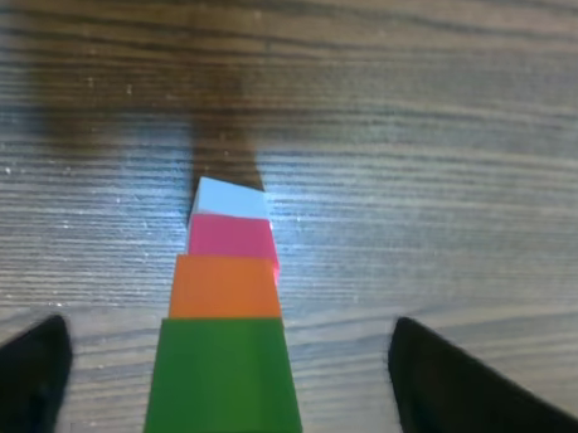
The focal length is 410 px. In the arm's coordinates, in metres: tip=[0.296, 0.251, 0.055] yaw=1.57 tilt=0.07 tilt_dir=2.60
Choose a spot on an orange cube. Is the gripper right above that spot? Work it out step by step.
Orange cube: pixel (224, 287)
Spot straight below the gripper: (227, 212)
Gap right in the picture ≈ -0.002 m
Gap up in the picture ≈ 0.011 m, after correcting for the viewing angle (in raw pixels, the point is below the landing spot)
Picture right, in the arm's axes = (cos(yaw), sin(yaw)) = (cos(1.57), sin(1.57)) = (0.001, 1.000)
Picture up, in the arm's axes = (-sin(yaw), cos(yaw)) = (-1.000, 0.001)
Move = gap right · picture right + gap up · picture up = -0.002 · (0.001, 1.000) + 0.011 · (-1.000, 0.001) = (-0.011, -0.002) m
Target = tip + move = (0.296, 0.251) + (-0.011, -0.002) = (0.285, 0.249) m
Length of the move = √((-0.011)² + (-0.002)²) = 0.011 m
Lined up (within 0.02 m)? 0.011 < 0.02, so yes
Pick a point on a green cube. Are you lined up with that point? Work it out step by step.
Green cube: pixel (222, 387)
Spot straight below the gripper: (227, 212)
Gap right in the picture ≈ -0.003 m
Gap up in the picture ≈ 0.008 m, after correcting for the viewing angle (in raw pixels, the point is below the landing spot)
Picture right, in the arm's axes = (cos(yaw), sin(yaw)) = (cos(1.57), sin(1.57)) = (0.001, 1.000)
Picture up, in the arm's axes = (-sin(yaw), cos(yaw)) = (-1.000, 0.001)
Move = gap right · picture right + gap up · picture up = -0.003 · (0.001, 1.000) + 0.008 · (-1.000, 0.001) = (-0.008, -0.003) m
Target = tip + move = (0.296, 0.251) + (-0.008, -0.003) = (0.288, 0.248) m
Length of the move = √((-0.008)² + (-0.003)²) = 0.009 m
Lined up (within 0.02 m)? 0.009 < 0.02, so yes
